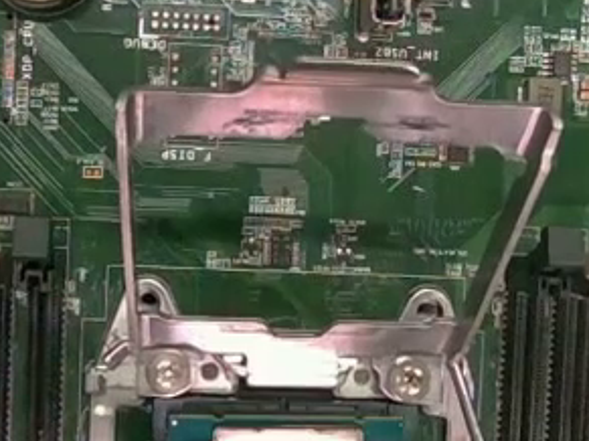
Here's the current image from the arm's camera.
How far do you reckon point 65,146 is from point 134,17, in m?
Somewhere around 0.029 meters.
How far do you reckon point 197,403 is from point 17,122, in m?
Somewhere around 0.065 meters.
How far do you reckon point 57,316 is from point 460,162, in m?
Somewhere around 0.086 meters.
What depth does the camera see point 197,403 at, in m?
0.154 meters, roughly.
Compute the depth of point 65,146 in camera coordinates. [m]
About 0.154 meters.
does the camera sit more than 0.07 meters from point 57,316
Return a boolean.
True
